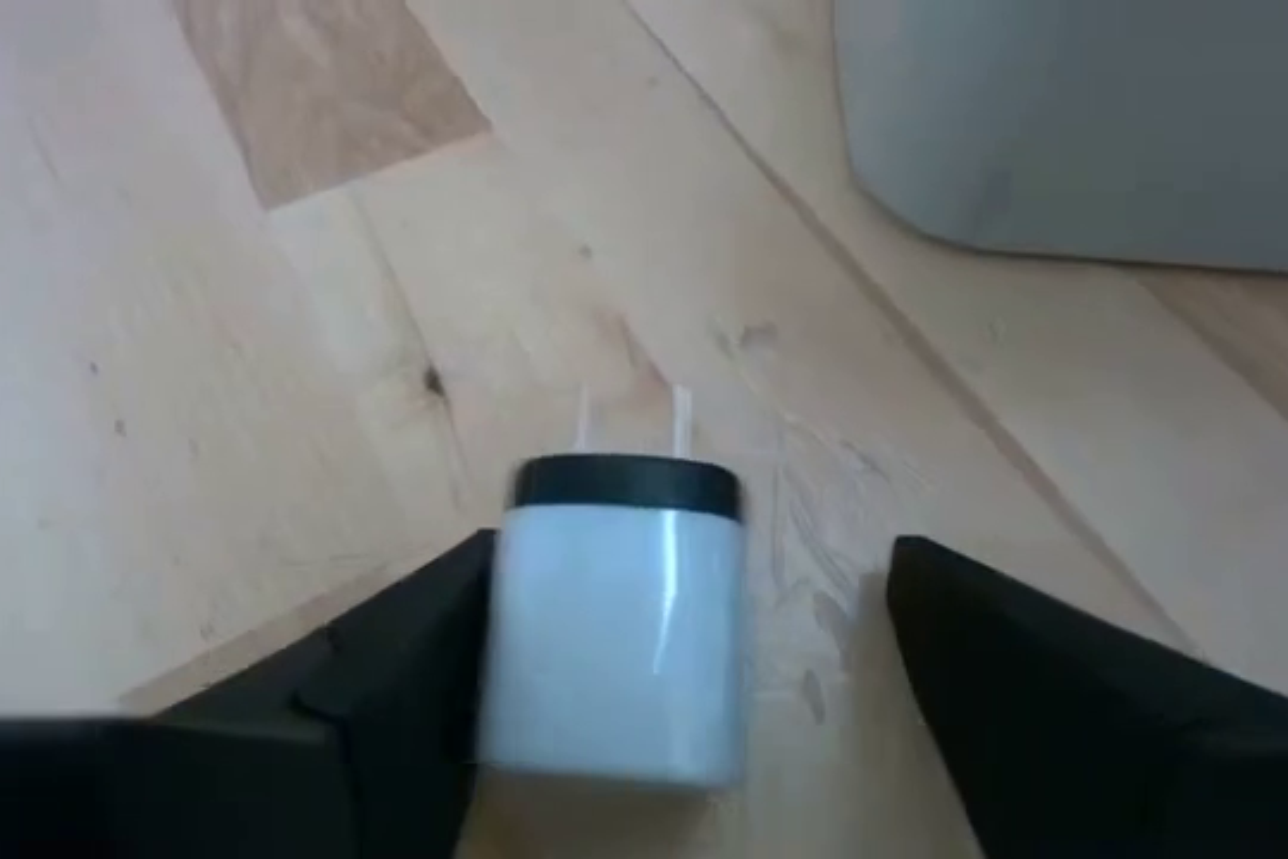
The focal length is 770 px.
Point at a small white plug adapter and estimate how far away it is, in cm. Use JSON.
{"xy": [611, 607], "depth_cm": 7.8}
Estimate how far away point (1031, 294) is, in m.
0.139
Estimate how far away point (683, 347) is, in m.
0.130
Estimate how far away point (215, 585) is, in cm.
10.8
